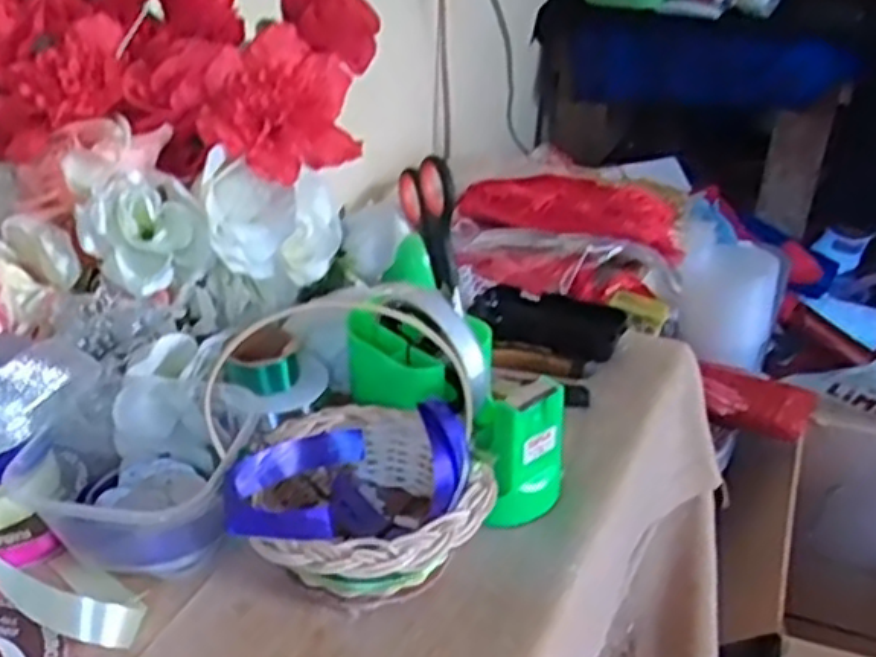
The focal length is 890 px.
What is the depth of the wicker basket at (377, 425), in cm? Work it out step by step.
Edge pixels: (354, 287), (354, 603)
Actual size ≈ 17.1 cm
Apparent size = 603 − 287 = 316 px
Depth = focal length × actual size / apparent size = 890 × 17.1 / 316 = 48.2 cm
